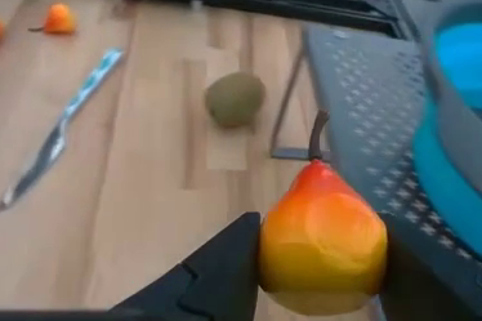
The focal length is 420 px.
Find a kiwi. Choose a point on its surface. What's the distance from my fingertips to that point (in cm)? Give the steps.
Where the fingertips would meet: at (324, 229), depth ≈ 10.9 cm
Kiwi: at (235, 94), depth ≈ 43.7 cm
Forward = object depth - fingertip depth = 43.7 - 10.9 = 32.8 cm
Right of the fingertips ≈ -6.2 cm
Down from the fingertips ≈ -8.4 cm
Straight-line distance = √(forward² + right² + down²) = √(32.8² + (-6.2)² + (-8.4)²) = 34.4 cm
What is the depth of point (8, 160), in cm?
36.8
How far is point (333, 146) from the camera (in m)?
0.26
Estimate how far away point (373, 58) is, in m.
0.33
